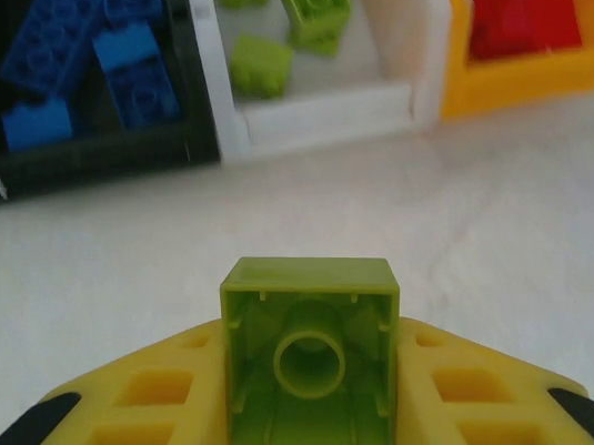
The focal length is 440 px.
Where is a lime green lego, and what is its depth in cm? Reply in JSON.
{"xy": [310, 323], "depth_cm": 7.8}
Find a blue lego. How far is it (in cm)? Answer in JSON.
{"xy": [46, 61], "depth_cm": 23.7}
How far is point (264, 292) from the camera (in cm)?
8.1
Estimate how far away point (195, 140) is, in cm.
21.5
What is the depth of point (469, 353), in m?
0.074
